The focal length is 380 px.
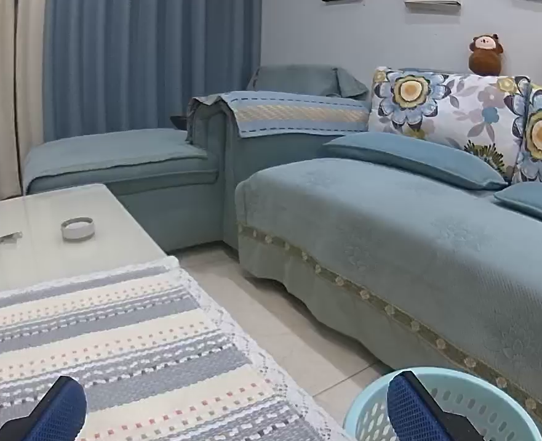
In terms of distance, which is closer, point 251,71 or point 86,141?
point 86,141

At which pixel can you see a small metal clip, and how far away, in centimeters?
[10, 236], 65.5 centimeters

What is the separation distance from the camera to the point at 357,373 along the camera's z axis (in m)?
0.906

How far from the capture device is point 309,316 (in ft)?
3.788

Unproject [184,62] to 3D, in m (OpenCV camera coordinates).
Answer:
(-0.538, -1.051, 2.299)

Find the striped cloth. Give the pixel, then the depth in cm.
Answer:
(3, 390), 27.7 cm

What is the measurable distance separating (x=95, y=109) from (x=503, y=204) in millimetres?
2117

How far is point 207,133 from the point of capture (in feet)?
4.868

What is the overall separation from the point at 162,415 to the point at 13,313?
0.283m

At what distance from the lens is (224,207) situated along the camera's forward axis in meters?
1.485

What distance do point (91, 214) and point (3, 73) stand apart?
1586 millimetres

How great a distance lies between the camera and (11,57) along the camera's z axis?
164.3 centimetres

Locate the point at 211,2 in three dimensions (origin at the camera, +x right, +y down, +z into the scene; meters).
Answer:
(-0.367, -1.513, 2.275)

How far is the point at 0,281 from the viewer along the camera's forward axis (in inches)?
19.24

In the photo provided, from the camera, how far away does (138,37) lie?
6.788 ft

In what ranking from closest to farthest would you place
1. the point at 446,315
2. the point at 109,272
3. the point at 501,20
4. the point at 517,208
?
the point at 109,272, the point at 446,315, the point at 517,208, the point at 501,20

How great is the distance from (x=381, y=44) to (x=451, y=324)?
1563 mm

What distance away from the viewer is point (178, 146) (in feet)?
4.964

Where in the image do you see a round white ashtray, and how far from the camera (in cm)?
(77, 228), 66.2 cm

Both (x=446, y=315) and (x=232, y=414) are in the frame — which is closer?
(x=232, y=414)
